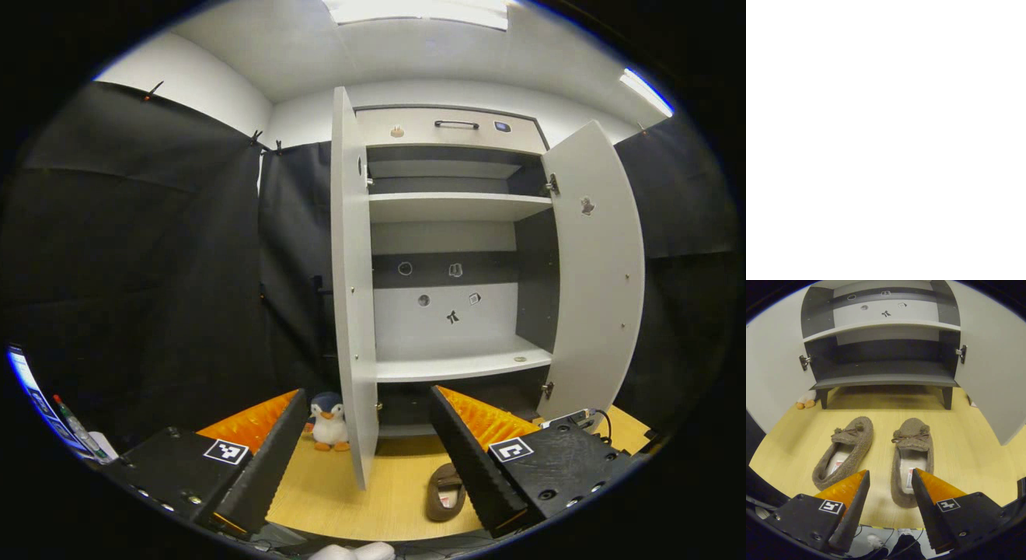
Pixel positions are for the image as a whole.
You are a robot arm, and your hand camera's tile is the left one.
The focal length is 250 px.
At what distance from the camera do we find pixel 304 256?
47.34 inches

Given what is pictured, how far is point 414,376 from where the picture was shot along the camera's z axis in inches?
19.36

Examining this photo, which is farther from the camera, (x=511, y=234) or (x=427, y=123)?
(x=511, y=234)

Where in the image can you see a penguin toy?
[329, 423]

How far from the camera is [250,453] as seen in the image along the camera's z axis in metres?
0.07

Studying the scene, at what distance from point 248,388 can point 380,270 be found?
2.918 ft

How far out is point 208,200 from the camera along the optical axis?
82.8cm

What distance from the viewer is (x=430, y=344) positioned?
0.74 meters

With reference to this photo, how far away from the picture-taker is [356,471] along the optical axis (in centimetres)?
25.3

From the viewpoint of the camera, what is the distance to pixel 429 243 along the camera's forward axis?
75.1 centimetres

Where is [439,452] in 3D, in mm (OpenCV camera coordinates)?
(178, 518, 490)

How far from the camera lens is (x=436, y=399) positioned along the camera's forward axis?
134mm

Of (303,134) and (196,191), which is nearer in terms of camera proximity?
(196,191)

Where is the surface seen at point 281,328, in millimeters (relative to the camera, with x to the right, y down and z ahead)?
(-475, 278, 1198)

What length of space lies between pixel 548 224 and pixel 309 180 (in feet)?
3.77

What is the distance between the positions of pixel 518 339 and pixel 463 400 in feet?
2.22

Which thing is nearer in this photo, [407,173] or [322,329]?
[407,173]

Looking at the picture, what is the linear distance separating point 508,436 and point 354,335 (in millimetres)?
213
